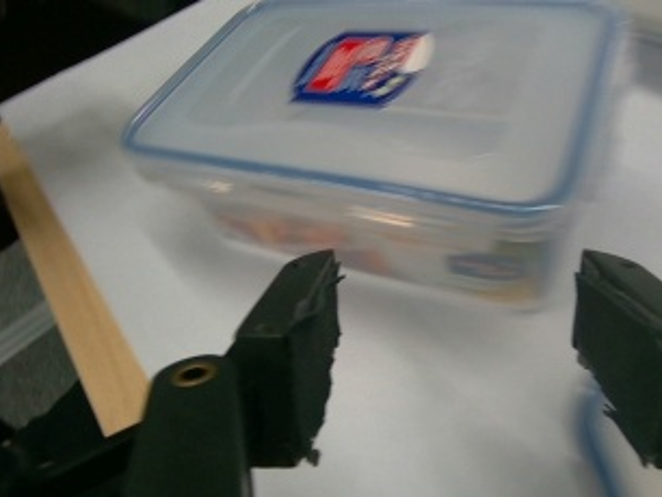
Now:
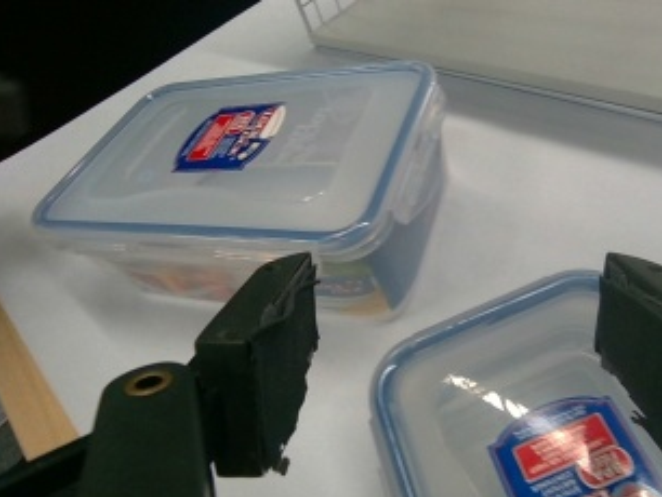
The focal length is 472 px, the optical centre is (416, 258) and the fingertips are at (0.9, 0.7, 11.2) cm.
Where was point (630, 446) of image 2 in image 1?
out of view
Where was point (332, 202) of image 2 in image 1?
[502, 166]
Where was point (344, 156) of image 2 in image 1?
[515, 110]
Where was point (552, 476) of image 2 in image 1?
out of view
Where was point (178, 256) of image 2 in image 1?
[295, 206]
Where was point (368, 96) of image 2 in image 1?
[538, 34]
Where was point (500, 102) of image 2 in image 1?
[650, 64]
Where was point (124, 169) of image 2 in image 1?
[227, 92]
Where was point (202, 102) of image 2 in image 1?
[319, 21]
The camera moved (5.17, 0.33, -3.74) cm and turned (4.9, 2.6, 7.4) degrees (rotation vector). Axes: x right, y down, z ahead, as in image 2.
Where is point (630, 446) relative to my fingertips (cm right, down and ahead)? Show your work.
Same point in image 1: out of view, so can't triangulate
Depth ≈ 12.1 cm
Right of the camera = (x - centre x) · depth / focal length = (630 - 416) · 12.1 / 472 = 5.5 cm
Down from the camera = (y - centre y) · depth / focal length = (446 - 258) · 12.1 / 472 = 4.8 cm
From the fingertips = (right, down, depth) - fingertips = (5.5, 4.8, 12.1) - (0.9, 0.7, 11.2) = (4.6, 4.1, 0.9) cm
Between the fingers? no
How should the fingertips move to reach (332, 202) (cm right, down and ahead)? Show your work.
Same point in image 1: (502, 166)
Lens distortion: small
With the camera's turn undone = (502, 166) rotated by (-4.9, -2.6, -7.4) degrees = (469, 199)
Disparity in x = 469 - 332 = 137 px
Pixels from centre = 469 - 416 = 53 px
Depth = (focal length · move right - pixels from centre · move ahead) / disparity = (472 · 5.17 - 53 · (-3.74)) / 137 = (2440.24 - (-198.22)) / 137 = 2638.46 / 137 = 19.3 cm
Right of the camera = (x - centre x) · depth / focal length = (332 - 416) · 19.3 / 472 = -3.4 cm
Down from the camera = (y - centre y) · depth / focal length = (202 - 258) · 19.3 / 472 = -2.3 cm
From the fingertips = (right, down, depth) - fingertips = (-3.4, -2.3, 19.3) - (0.9, 0.7, 11.2) = (-4.3, -3.0, 8.1) cm
Between the fingers? no
